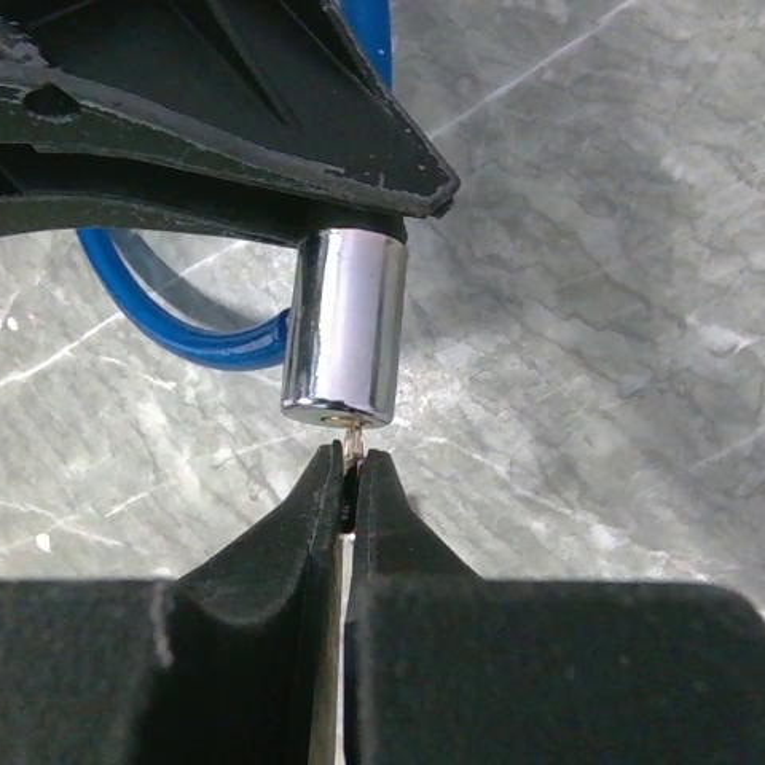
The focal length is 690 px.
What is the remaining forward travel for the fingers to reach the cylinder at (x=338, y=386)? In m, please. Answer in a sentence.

To be level with the cylinder at (x=338, y=386), the gripper must still advance 0.008 meters.

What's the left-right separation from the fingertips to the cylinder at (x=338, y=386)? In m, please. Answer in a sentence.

The lateral shift required before the jaws line up with the cylinder at (x=338, y=386) is 0.003 meters to the left.

